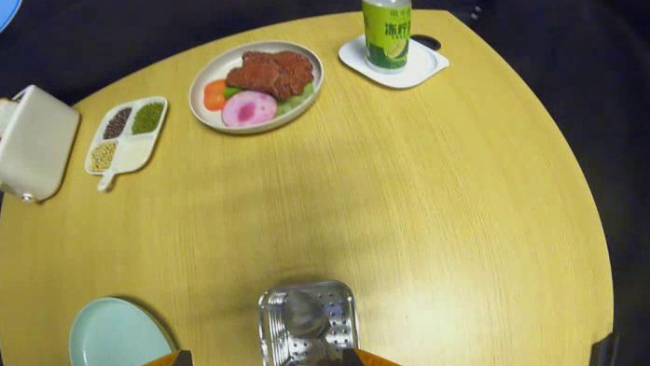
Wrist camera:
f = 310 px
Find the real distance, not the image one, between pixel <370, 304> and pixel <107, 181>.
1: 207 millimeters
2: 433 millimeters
2
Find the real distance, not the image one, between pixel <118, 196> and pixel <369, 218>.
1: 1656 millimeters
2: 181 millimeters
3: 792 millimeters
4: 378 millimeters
4
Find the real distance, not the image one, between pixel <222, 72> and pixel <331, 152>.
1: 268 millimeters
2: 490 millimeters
1
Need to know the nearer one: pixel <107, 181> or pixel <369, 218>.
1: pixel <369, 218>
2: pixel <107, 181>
1
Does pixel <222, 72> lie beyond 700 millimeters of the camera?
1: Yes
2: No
2
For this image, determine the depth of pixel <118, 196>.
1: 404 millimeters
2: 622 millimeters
1
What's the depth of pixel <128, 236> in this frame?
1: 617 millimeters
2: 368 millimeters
2
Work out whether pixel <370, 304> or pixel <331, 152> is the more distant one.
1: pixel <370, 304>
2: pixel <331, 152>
2
